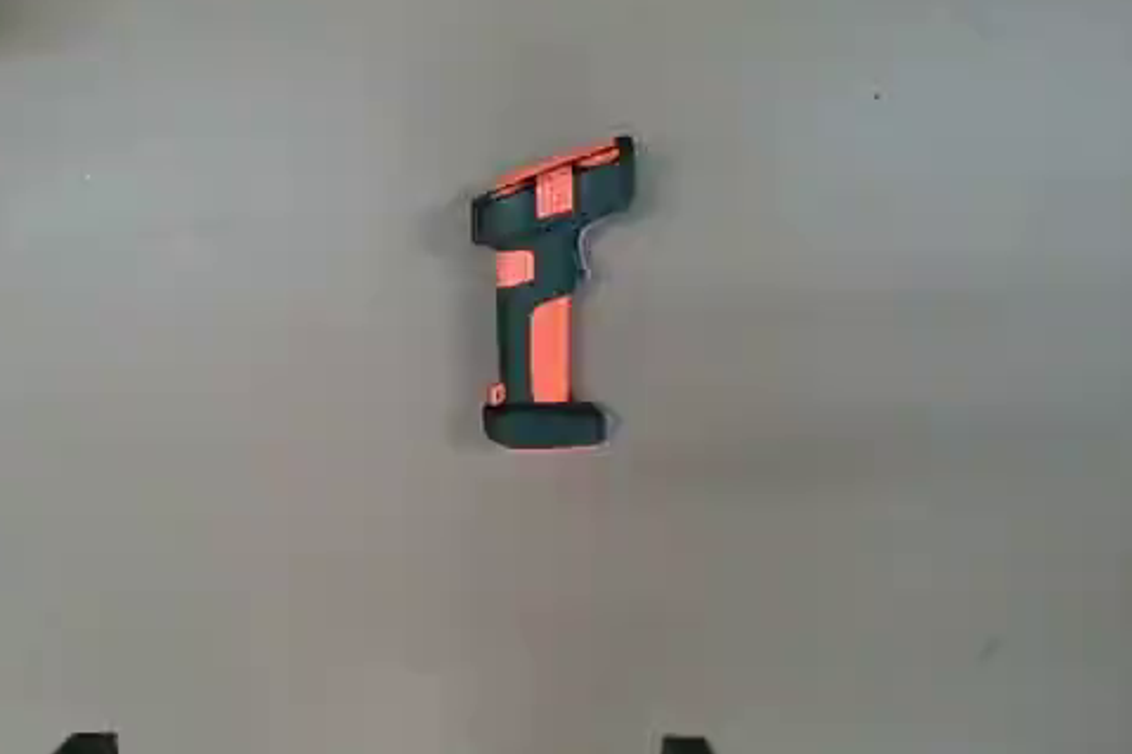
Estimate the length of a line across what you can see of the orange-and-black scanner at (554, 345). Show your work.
True size ~ 17.9 cm
Opposite edges: (554, 159), (554, 447)
Size in the image = 447 - 159 = 288 px
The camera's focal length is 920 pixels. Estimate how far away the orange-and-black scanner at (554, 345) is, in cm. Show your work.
Distance = focal length * true size / size in the image = 920 * 17.9 / 288 = 57.2 cm
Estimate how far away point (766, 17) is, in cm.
56.2
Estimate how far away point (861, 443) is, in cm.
62.0
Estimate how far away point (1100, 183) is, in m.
0.578
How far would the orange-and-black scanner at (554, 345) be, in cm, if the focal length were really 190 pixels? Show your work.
Distance = focal length * true size / size in the image = 190 * 17.9 / 288 = 11.8 cm
